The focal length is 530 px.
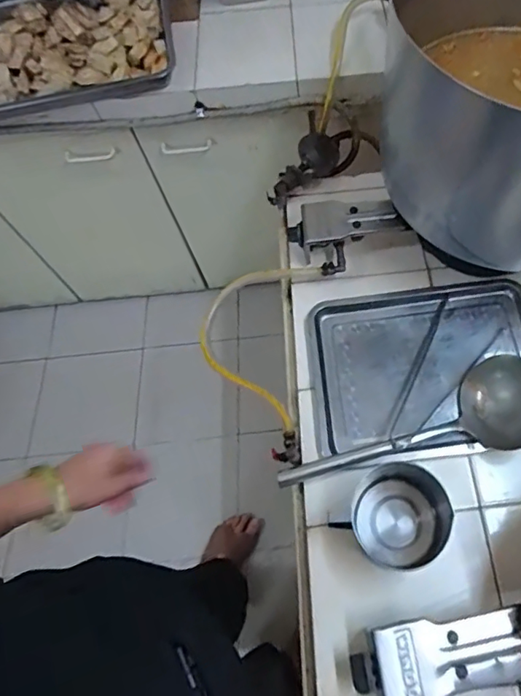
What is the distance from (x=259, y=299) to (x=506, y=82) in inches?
38.13

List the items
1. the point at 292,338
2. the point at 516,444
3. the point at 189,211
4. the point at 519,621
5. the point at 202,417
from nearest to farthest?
the point at 519,621 → the point at 516,444 → the point at 292,338 → the point at 189,211 → the point at 202,417

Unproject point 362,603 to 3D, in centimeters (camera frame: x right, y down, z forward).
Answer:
(14.3, 34.0, 76.1)

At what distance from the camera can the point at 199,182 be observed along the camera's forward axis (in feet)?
4.098

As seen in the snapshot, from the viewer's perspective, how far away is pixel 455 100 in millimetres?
599

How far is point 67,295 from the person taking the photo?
1750 millimetres

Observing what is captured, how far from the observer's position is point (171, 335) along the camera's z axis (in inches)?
66.88

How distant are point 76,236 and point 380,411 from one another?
1013mm

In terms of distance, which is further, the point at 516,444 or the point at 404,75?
the point at 516,444

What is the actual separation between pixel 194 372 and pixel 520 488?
1.043 m

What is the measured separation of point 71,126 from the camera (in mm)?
1083

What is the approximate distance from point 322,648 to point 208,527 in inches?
29.88

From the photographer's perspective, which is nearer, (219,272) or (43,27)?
(43,27)

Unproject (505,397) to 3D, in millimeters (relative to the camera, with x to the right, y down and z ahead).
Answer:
(361, 72, 756)

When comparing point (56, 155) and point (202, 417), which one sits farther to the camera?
point (202, 417)

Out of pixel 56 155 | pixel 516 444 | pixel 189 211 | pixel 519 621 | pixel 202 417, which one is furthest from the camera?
pixel 202 417

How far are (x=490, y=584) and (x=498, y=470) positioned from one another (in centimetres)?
15.1

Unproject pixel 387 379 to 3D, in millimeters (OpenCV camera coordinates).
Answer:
(205, 48, 845)

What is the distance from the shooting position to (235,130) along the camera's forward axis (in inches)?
42.93

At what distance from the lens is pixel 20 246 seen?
1517 millimetres

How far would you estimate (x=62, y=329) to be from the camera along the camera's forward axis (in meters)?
1.792

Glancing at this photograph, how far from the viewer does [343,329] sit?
2.946ft

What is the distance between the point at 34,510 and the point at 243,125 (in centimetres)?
80.1
